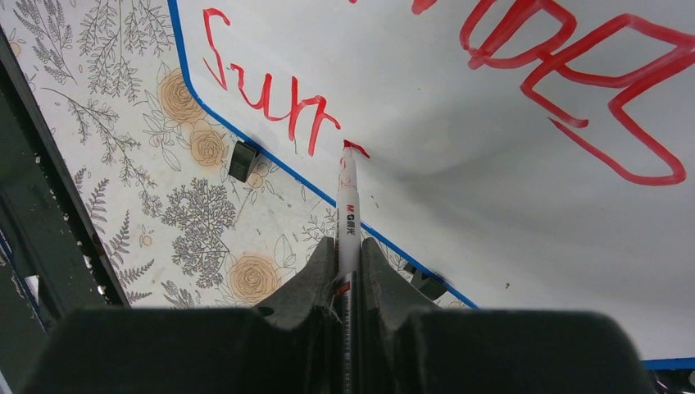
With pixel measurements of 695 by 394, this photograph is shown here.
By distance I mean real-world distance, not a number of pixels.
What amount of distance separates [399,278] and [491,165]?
71 millimetres

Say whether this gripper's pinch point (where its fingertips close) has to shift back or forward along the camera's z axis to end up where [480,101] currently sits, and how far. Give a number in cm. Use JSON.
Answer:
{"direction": "back", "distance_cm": 2.5}

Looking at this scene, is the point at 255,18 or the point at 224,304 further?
the point at 224,304

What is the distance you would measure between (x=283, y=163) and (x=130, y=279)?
168 millimetres

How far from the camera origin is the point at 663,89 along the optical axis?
0.307 feet

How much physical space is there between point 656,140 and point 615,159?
1.2 centimetres

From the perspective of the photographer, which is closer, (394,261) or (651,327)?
(651,327)

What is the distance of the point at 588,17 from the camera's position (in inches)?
3.61

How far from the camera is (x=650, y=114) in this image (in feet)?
0.325

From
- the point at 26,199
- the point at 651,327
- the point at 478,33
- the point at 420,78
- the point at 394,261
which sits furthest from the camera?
the point at 26,199

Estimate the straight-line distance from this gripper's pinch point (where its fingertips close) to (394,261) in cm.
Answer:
11.9

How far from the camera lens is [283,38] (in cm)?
15.6

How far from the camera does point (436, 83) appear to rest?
13.0cm

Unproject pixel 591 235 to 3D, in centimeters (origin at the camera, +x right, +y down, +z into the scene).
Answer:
(9.4, 1.3, 13.8)

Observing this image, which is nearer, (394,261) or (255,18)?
(255,18)

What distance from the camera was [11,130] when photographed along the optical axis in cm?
27.6

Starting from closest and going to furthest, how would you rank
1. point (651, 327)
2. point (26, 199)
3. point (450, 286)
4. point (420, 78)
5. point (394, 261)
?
point (420, 78) → point (651, 327) → point (450, 286) → point (394, 261) → point (26, 199)

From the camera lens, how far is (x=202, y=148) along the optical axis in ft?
0.869

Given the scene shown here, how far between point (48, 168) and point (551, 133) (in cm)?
34.7

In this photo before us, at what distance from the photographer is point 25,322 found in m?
0.296

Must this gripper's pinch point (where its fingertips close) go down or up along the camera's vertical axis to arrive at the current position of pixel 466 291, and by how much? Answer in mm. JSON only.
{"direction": "down", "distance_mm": 37}

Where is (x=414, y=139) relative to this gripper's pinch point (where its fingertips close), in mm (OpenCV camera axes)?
(29, -45, 6)

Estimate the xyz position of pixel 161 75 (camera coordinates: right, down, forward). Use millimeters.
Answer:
(-140, -93, 260)

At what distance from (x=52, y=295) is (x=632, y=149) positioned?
0.395m

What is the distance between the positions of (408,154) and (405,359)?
0.140 m

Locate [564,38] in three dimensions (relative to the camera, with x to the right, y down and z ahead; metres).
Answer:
(0.060, -0.045, 0.098)

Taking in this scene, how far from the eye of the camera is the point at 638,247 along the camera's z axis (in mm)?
130
